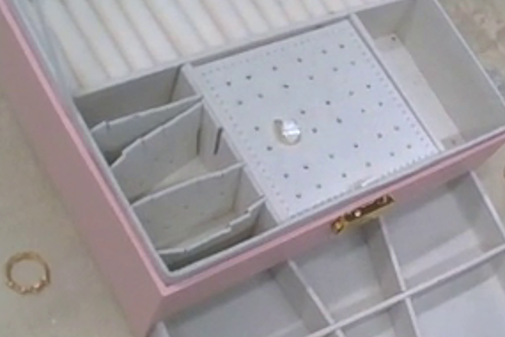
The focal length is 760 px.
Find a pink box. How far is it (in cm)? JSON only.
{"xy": [261, 107], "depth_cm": 38.4}
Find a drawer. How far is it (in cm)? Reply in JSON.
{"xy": [411, 293], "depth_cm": 42.6}
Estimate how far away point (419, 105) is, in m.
0.47
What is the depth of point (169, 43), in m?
0.39
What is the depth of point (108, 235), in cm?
34.9
